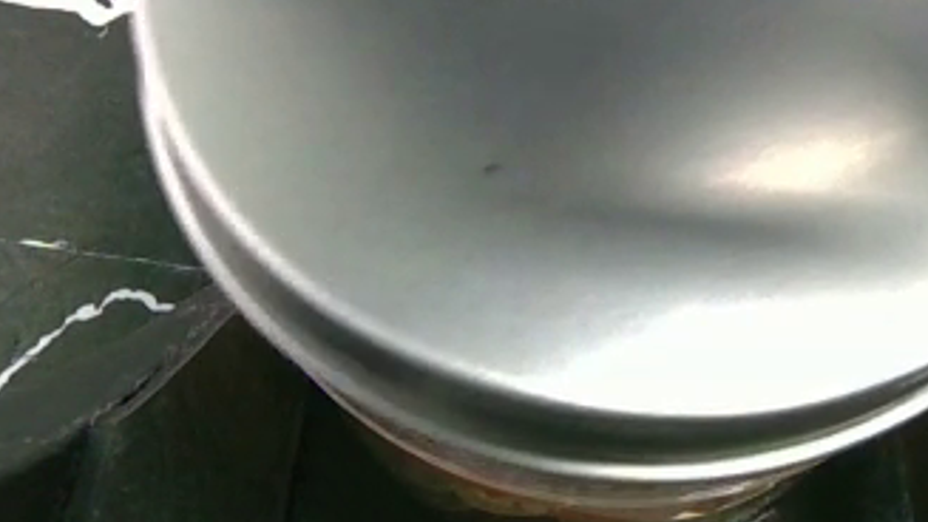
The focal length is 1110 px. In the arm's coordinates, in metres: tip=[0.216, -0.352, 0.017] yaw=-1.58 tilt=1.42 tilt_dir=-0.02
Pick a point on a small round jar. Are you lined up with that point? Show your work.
Small round jar: pixel (642, 4)
Where the gripper would land, going straight down: (611, 298)
Gap right in the image ≈ -0.002 m
Gap up in the image ≈ -0.008 m (measured in the arm's xy plane; from this camera angle, the point appears above the landing spot)
Image right, in the arm's axes = (cos(yaw), sin(yaw)) = (cos(-1.58), sin(-1.58)) = (-0.009, -1.000)
Image up, in the arm's axes = (-sin(yaw), cos(yaw)) = (1.000, -0.009)
Move = gap right × image right + gap up × image up = -0.002 × (-0.009, -1.000) + (-0.008) × (1.000, -0.009) = (-0.008, 0.002) m
New position = tip + move = (0.216, -0.352) + (-0.008, 0.002) = (0.208, -0.350) m
Length of the move = √((-0.008)² + 0.002²) = 0.008 m
Lined up (within 0.02 m)? 0.008 < 0.02, so yes
